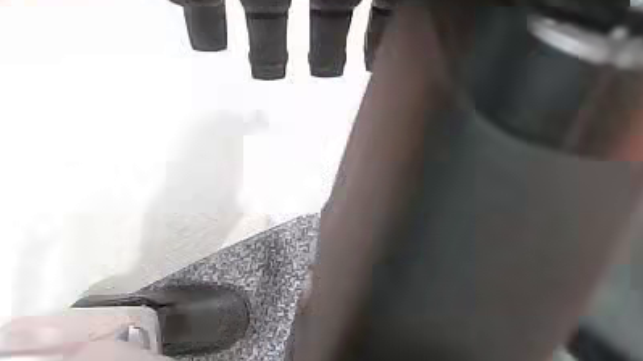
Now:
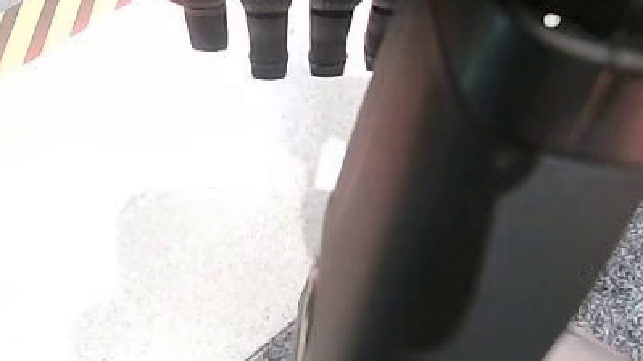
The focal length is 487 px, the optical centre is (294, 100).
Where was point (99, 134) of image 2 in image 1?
out of view
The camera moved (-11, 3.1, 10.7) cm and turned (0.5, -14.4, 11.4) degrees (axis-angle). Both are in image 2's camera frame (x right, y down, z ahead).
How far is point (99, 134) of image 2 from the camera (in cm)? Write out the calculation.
Match in image 1: out of view, so can't triangulate
Estimated depth: about 51.5 cm
